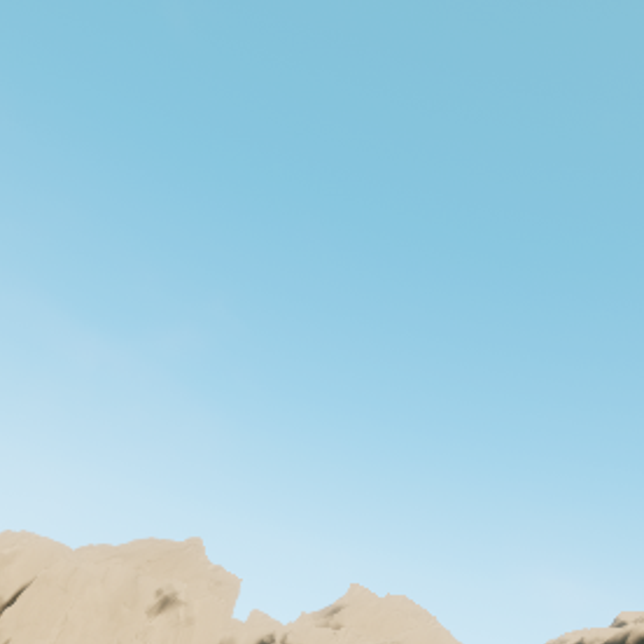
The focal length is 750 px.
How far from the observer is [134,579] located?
57514 millimetres

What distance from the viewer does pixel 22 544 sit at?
177ft

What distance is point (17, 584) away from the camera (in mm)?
51942

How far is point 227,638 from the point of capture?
6527 centimetres

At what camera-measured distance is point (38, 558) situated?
53282 mm

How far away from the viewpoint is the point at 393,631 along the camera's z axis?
66347 mm

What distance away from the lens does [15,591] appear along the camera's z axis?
51877mm
